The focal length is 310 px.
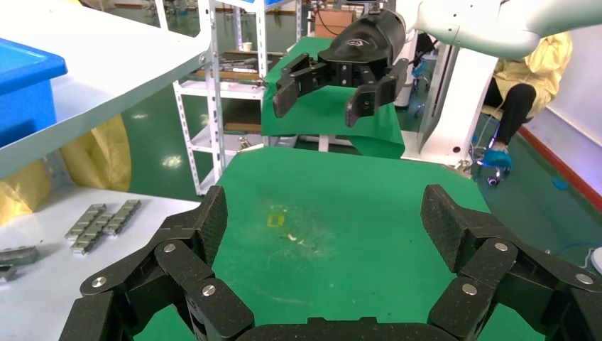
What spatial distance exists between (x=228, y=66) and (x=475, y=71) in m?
1.23

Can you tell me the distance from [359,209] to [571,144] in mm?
2494

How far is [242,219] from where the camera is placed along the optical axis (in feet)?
1.89

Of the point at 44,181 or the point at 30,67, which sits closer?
the point at 30,67

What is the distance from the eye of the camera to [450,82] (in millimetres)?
1595

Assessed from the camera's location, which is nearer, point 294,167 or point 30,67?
point 30,67

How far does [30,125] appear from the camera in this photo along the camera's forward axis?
0.896 feet

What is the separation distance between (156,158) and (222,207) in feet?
7.27

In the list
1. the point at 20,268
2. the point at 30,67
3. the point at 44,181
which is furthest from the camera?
the point at 44,181

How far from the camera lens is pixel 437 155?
183.4 cm

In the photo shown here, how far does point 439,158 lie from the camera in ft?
6.02

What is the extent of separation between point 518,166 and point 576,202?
0.45 m

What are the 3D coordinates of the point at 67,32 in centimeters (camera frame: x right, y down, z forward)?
(-35.4, -21.4, 46.1)

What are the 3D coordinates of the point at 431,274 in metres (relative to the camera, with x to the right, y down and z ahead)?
(0.210, 0.162, 0.496)

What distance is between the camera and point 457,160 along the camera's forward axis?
1.82m

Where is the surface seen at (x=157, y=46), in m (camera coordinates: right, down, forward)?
(-0.236, -0.209, 0.503)

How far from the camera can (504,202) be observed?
2.02 meters

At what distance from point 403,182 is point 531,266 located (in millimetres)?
626

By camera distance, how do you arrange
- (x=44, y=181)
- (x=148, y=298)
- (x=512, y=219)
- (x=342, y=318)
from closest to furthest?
(x=148, y=298) < (x=342, y=318) < (x=44, y=181) < (x=512, y=219)

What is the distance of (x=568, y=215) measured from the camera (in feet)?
6.32

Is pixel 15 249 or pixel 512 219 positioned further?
pixel 512 219

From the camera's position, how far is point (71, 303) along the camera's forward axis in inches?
20.33
